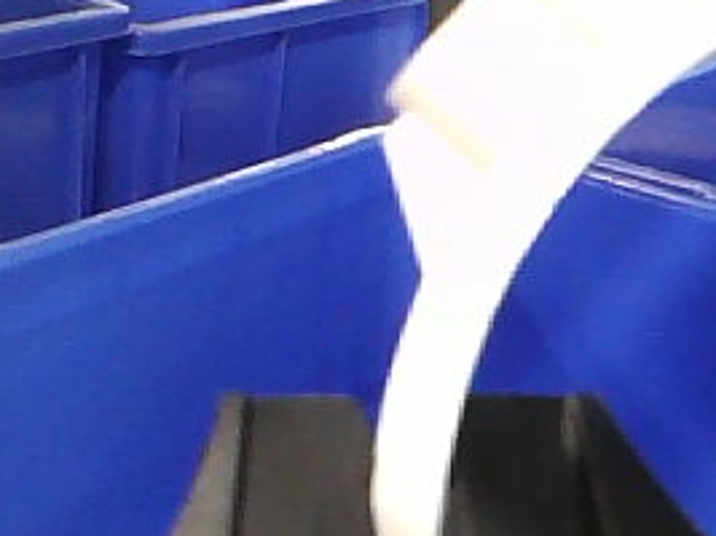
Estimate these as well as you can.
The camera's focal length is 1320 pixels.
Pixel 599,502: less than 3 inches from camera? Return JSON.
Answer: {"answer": false}
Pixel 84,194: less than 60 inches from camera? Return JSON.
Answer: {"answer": true}
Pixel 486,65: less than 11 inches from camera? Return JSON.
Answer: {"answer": true}
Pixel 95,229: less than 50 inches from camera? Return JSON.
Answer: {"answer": true}
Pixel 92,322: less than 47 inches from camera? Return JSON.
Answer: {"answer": true}
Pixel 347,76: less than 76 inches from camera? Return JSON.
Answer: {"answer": true}
